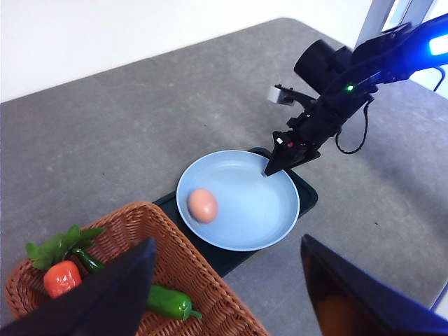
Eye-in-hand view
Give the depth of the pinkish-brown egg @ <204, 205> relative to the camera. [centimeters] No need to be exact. 50
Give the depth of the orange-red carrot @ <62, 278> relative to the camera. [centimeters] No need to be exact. 36
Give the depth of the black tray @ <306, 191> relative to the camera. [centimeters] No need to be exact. 59
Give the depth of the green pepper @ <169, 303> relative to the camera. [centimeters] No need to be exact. 38
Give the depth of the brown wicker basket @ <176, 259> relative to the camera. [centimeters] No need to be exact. 43
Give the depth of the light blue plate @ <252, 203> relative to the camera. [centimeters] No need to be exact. 55
